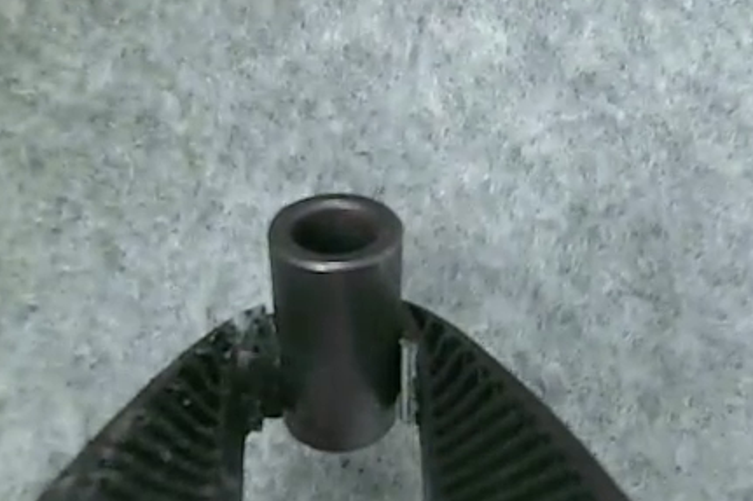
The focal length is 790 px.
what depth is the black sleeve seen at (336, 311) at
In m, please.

Roughly 0.113 metres from the viewpoint.

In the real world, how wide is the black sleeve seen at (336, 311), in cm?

About 2.1 centimetres, judging by the image.

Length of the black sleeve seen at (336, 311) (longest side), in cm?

I'd say 4.2 centimetres.

